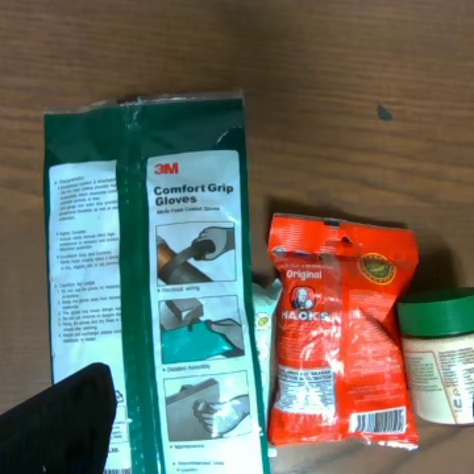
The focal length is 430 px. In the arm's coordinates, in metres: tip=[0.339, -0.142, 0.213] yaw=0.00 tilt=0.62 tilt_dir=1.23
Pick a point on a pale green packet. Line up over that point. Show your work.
Pale green packet: at (266, 296)
Spot straight below the gripper: (223, 325)
Error right in the picture ~ 0.030 m
Error up in the picture ~ 0.017 m
Picture right, in the arm's axes = (cos(yaw), sin(yaw)) = (cos(0.00), sin(0.00)) = (1.000, 0.000)
Picture up, in the arm's axes = (-sin(yaw), cos(yaw)) = (0.000, 1.000)
Move = error right * picture right + error up * picture up = 0.030 * (1.000, 0.000) + 0.017 * (0.000, 1.000) = (0.030, 0.017) m
Target = tip + move = (0.339, -0.142) + (0.030, 0.017) = (0.369, -0.125) m
Distance to move = sqrt(0.030**2 + 0.017**2) = 0.034 m
Lined up before the move (within 0.02 m)? 0.034 >= 0.02, so no
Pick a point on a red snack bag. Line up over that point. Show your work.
Red snack bag: at (345, 262)
Spot straight below the gripper: (223, 325)
Error right in the picture ~ 0.085 m
Error up in the picture ~ 0.041 m
Picture right, in the arm's axes = (cos(yaw), sin(yaw)) = (cos(0.00), sin(0.00)) = (1.000, 0.000)
Picture up, in the arm's axes = (-sin(yaw), cos(yaw)) = (0.000, 1.000)
Move = error right * picture right + error up * picture up = 0.085 * (1.000, 0.000) + 0.041 * (0.000, 1.000) = (0.085, 0.041) m
Target = tip + move = (0.339, -0.142) + (0.085, 0.041) = (0.424, -0.101) m
Distance to move = sqrt(0.085**2 + 0.041**2) = 0.094 m
Lined up before the move (within 0.02 m)? 0.094 >= 0.02, so no
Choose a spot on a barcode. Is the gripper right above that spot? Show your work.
Barcode: at (371, 421)
Spot straight below the gripper: (223, 325)
Error right in the picture ~ 0.105 m
Error up in the picture ~ -0.069 m
Picture right, in the arm's axes = (cos(yaw), sin(yaw)) = (cos(0.00), sin(0.00)) = (1.000, 0.000)
Picture up, in the arm's axes = (-sin(yaw), cos(yaw)) = (0.000, 1.000)
Move = error right * picture right + error up * picture up = 0.105 * (1.000, 0.000) + (-0.069) * (0.000, 1.000) = (0.105, -0.069) m
Target = tip + move = (0.339, -0.142) + (0.105, -0.069) = (0.444, -0.211) m
Distance to move = sqrt(0.105**2 + (-0.069)**2) = 0.126 m
Lined up (within 0.02 m)? 0.126 >= 0.02, so no
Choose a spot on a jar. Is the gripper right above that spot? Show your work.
Jar: at (448, 323)
Spot straight below the gripper: (223, 325)
Error right in the picture ~ 0.145 m
Error up in the picture ~ 0.000 m
Picture right, in the arm's axes = (cos(yaw), sin(yaw)) = (cos(0.00), sin(0.00)) = (1.000, 0.000)
Picture up, in the arm's axes = (-sin(yaw), cos(yaw)) = (0.000, 1.000)
Move = error right * picture right + error up * picture up = 0.145 * (1.000, 0.000) + 0.000 * (0.000, 1.000) = (0.145, 0.000) m
Target = tip + move = (0.339, -0.142) + (0.145, 0.000) = (0.484, -0.142) m
Distance to move = sqrt(0.145**2 + 0.000**2) = 0.145 m
Lined up (within 0.02 m)? 0.145 >= 0.02, so no
